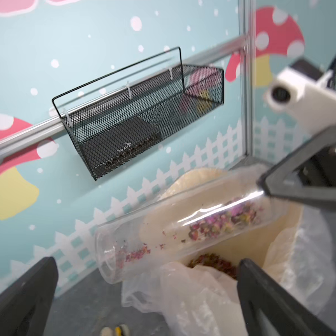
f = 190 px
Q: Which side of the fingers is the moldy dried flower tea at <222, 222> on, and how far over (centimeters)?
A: 7.4cm to the right.
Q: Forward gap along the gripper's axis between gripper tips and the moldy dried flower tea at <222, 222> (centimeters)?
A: 7.3cm.
